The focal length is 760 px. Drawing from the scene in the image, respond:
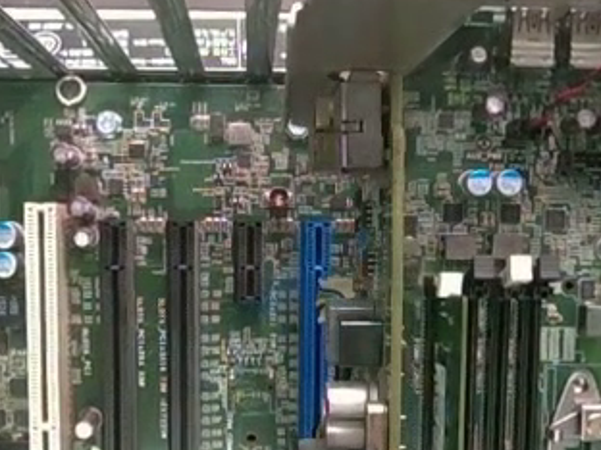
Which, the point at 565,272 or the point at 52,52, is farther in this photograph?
the point at 565,272

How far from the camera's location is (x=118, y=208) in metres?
0.24

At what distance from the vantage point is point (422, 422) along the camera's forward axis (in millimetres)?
239

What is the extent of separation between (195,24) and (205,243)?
3.01 inches

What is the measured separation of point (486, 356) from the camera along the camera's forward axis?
0.24m

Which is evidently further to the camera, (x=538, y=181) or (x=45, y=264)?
(x=538, y=181)

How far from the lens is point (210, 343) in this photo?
0.776ft

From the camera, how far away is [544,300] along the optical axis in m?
0.24

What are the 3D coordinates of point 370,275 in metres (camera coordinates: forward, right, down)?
(0.240, 0.022, 0.016)

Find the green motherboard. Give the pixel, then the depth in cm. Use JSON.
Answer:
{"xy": [197, 406], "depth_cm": 23.5}

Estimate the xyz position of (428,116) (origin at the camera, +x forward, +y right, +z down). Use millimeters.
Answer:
(243, 40, -34)

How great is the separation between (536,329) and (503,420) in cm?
3.1

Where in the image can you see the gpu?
[391,329]

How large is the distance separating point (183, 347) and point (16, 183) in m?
0.07

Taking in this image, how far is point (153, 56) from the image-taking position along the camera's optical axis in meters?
0.21

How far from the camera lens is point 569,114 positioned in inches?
9.67

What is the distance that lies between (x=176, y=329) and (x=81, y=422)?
4.0cm

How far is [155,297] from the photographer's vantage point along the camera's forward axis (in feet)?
0.77
